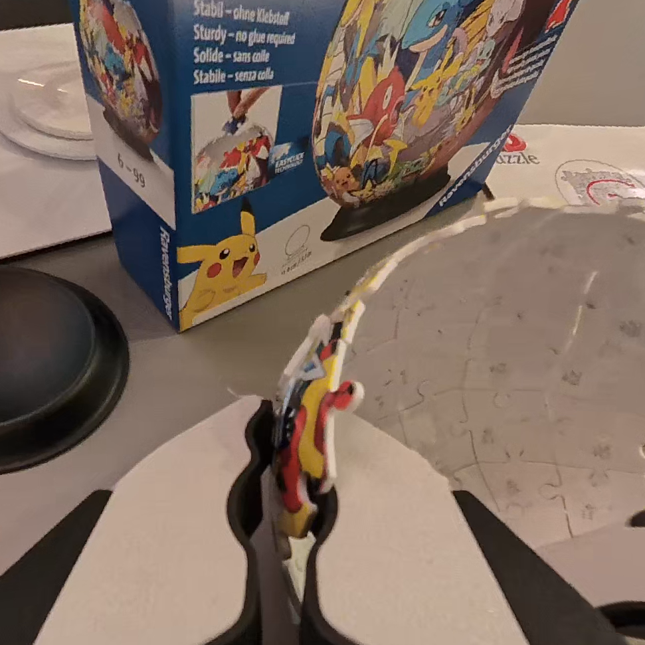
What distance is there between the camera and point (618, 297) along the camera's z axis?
0.155m

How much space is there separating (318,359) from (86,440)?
0.372 ft

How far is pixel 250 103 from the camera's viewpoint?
170 millimetres

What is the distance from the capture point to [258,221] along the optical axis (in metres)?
0.205

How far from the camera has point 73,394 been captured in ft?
0.576

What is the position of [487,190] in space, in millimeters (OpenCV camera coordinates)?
(88, -66, 324)

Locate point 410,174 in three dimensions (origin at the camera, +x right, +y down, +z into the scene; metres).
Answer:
(0.037, -0.060, 0.259)

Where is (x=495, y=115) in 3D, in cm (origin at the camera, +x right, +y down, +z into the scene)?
(7.6, -8.7, 27.5)

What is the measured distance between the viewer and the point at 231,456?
9.9 centimetres

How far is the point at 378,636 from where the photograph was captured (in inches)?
2.46

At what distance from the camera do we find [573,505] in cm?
17.5

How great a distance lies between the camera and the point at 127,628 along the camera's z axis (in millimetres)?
61

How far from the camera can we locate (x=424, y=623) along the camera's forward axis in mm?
65
